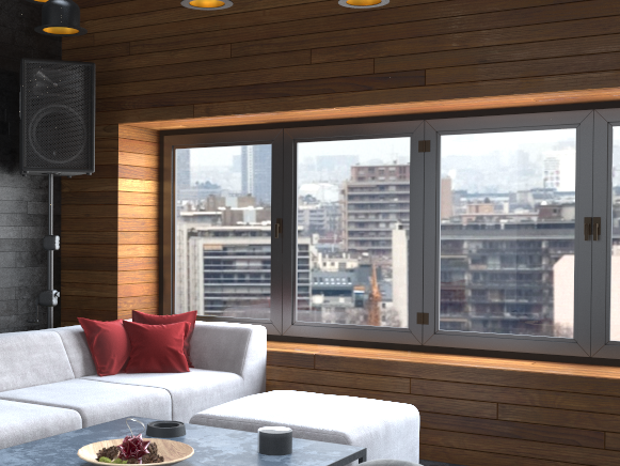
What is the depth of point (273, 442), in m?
3.440
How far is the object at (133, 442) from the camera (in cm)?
324.0
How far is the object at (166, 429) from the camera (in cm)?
378.2
